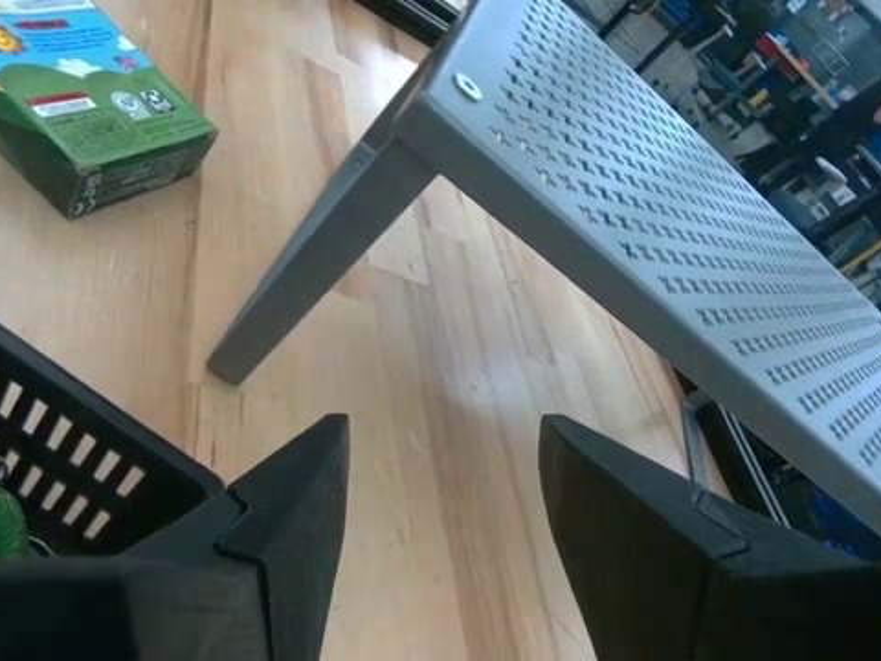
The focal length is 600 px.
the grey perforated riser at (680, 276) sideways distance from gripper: 0.075 m to the right
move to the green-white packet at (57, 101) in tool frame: 0.137 m to the left, then 0.059 m up, then 0.138 m forward
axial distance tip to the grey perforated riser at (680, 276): 0.080 m
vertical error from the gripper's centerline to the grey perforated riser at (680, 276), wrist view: 0.009 m up
